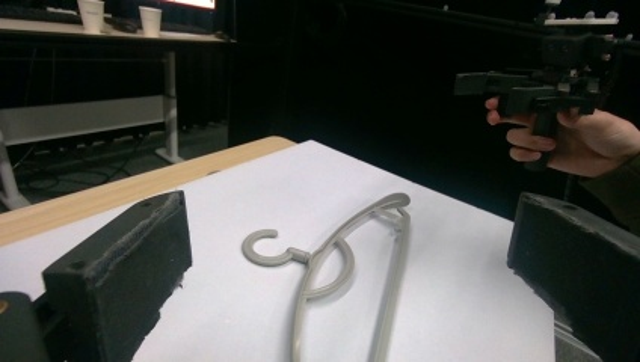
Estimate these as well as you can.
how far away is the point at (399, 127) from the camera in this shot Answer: 112.2cm
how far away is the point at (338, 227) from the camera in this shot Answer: 47.6cm
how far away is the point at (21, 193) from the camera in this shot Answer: 151.4cm
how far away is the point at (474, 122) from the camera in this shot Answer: 96.1cm
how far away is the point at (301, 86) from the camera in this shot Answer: 142.5cm
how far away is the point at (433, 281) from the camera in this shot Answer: 40.4cm
